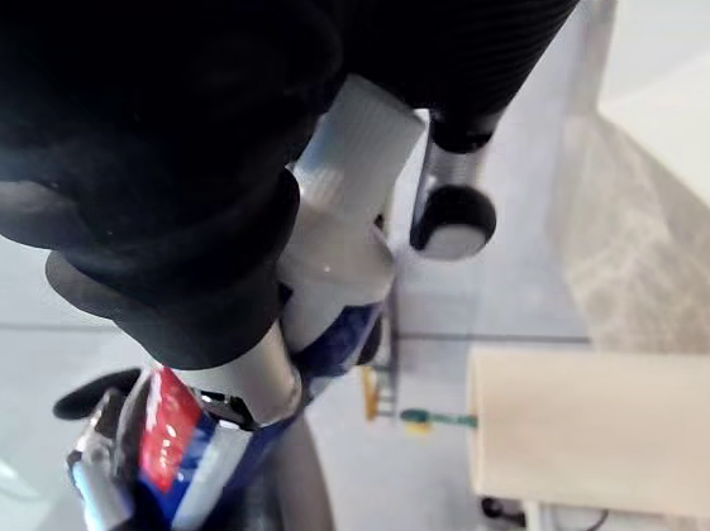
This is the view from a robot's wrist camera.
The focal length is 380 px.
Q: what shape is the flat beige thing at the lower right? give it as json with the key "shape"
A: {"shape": "rectangle"}
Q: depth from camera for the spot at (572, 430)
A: 0.201 m
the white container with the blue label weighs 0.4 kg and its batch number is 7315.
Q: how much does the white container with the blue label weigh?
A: it weighs 0.4 kg.
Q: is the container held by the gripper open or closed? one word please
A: closed
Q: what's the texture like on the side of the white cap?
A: it has fine ridges running along it.
